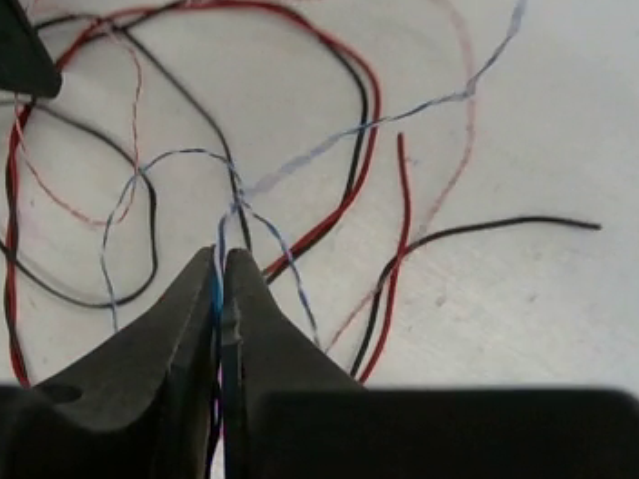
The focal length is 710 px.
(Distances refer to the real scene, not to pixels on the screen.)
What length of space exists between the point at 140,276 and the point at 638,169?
276 mm

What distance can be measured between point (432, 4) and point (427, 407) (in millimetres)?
401

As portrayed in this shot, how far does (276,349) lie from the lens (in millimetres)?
91

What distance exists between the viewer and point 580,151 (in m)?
0.395

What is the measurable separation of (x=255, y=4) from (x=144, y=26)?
0.067 meters

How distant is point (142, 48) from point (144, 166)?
71 millimetres

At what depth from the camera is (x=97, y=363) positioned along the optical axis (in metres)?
0.085

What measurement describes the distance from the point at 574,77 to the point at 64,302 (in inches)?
12.23

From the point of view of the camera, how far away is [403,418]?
0.035 m

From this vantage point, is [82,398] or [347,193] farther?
[347,193]

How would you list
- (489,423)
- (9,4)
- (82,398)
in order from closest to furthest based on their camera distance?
1. (489,423)
2. (82,398)
3. (9,4)

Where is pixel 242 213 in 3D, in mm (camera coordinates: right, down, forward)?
(-44, -15, 396)

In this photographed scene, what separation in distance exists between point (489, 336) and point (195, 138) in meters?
0.193

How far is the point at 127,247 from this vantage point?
0.396 m

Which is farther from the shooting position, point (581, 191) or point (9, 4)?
point (581, 191)

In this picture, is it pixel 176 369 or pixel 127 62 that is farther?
pixel 127 62

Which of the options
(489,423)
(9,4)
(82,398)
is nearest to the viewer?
(489,423)

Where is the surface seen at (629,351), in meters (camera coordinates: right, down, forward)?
(0.158, 0.057, 0.385)

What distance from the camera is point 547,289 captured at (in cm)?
38.9

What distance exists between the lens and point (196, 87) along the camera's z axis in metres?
0.404

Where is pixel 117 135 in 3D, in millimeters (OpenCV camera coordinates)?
(-118, -61, 402)

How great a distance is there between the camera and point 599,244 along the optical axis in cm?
39.0

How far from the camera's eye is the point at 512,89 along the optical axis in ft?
1.309
